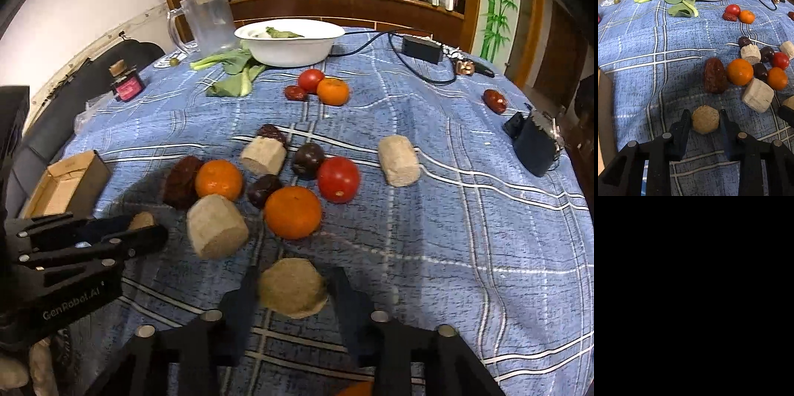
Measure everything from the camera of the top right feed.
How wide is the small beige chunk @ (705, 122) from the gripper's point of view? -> approx. 0.027 meters
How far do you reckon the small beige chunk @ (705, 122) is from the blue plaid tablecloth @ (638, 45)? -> approx. 0.158 meters
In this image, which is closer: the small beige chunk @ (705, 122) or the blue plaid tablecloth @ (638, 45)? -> the small beige chunk
